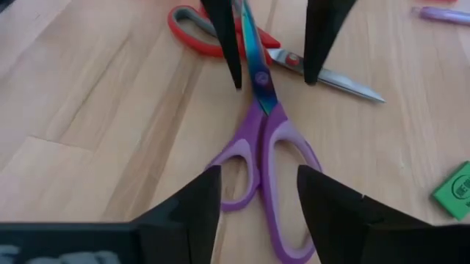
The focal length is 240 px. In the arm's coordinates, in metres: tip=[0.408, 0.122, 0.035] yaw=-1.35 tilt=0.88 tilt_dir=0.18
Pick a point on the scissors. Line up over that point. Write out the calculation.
Scissors: pixel (266, 127)
Spot straight below the gripper: (249, 196)
Gap right in the picture ≈ 0.011 m
Gap up in the picture ≈ 0.044 m
Picture right, in the arm's axes = (cos(yaw), sin(yaw)) = (cos(-1.35), sin(-1.35)) = (0.219, -0.976)
Picture up, in the arm's axes = (-sin(yaw), cos(yaw)) = (0.976, 0.219)
Move = gap right × picture right + gap up × picture up = 0.011 × (0.219, -0.976) + 0.044 × (0.976, 0.219) = (0.045, -0.001) m
New position = tip + move = (0.408, 0.122) + (0.045, -0.001) = (0.453, 0.121) m
Length of the move = √(0.045² + (-0.001)²) = 0.045 m
Already lined up (within 0.02 m)? 0.045 ≥ 0.02, so no
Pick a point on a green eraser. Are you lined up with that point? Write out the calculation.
Green eraser: pixel (451, 193)
Spot straight below the gripper: (249, 196)
Gap right in the picture ≈ 0.130 m
Gap up in the picture ≈ 0.005 m
Picture right, in the arm's axes = (cos(yaw), sin(yaw)) = (cos(-1.35), sin(-1.35)) = (0.219, -0.976)
Picture up, in the arm's axes = (-sin(yaw), cos(yaw)) = (0.976, 0.219)
Move = gap right × picture right + gap up × picture up = 0.130 × (0.219, -0.976) + 0.005 × (0.976, 0.219) = (0.033, -0.126) m
New position = tip + move = (0.408, 0.122) + (0.033, -0.126) = (0.441, -0.004) m
Length of the move = √(0.033² + (-0.126)²) = 0.130 m
Lined up (within 0.02 m)? 0.130 ≥ 0.02, so no
